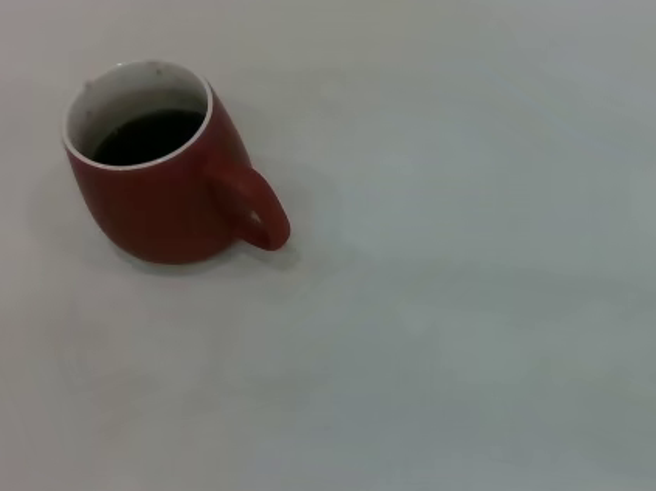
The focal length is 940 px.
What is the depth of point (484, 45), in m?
0.672
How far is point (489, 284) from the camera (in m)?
0.576
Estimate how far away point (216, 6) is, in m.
0.685
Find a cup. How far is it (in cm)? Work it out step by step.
Pixel: (155, 212)
Endpoints: (93, 217), (238, 133)
Apparent span = √((238 − 93)² + (217 − 133)²) = 168 px
Actual span ≈ 9.6 cm
Depth = focal length × actual span ÷ apparent span = 940 × 9.6 ÷ 168 = 53.7 cm
